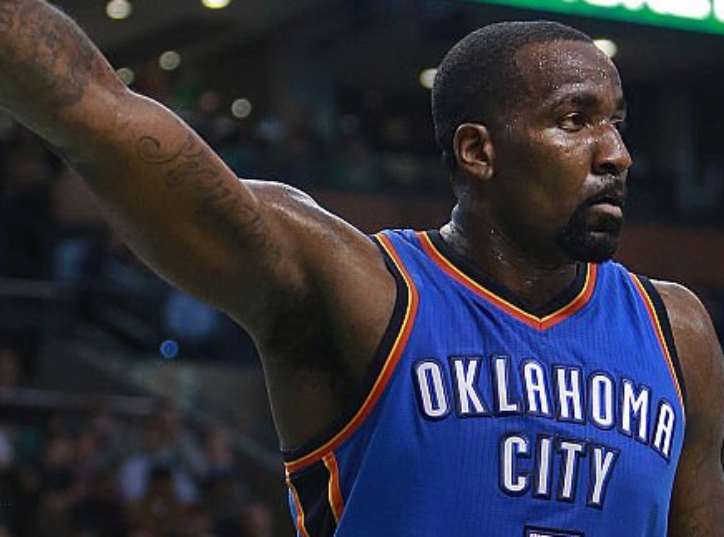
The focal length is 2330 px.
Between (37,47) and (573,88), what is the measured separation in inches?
37.5

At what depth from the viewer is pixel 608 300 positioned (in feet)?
12.1

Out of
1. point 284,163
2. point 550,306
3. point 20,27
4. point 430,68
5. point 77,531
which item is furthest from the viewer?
point 430,68

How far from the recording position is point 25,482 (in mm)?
14380

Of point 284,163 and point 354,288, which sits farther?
point 284,163

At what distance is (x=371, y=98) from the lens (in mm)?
26236

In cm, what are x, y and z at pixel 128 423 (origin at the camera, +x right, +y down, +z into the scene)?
(-164, 109, 1647)

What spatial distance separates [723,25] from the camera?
22.2m

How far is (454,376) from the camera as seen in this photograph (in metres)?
3.45

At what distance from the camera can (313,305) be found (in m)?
3.42

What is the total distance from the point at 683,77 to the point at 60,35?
22893 mm

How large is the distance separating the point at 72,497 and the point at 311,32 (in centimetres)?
1031

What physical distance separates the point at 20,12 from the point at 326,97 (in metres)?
21.4

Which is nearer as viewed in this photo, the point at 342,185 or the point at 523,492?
the point at 523,492

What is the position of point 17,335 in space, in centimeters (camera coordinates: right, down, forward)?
(-259, 50, 1769)

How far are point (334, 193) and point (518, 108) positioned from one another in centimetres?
1801

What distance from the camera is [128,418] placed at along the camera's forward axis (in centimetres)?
1666

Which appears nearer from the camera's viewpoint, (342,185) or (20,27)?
(20,27)

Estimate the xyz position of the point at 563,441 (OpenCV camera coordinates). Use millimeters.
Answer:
(299, 255, 3442)

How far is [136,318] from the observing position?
1876 centimetres

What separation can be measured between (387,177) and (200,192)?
1905 cm

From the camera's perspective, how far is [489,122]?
12.1ft

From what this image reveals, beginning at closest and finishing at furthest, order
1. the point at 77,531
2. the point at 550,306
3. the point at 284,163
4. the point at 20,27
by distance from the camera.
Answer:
the point at 20,27, the point at 550,306, the point at 77,531, the point at 284,163
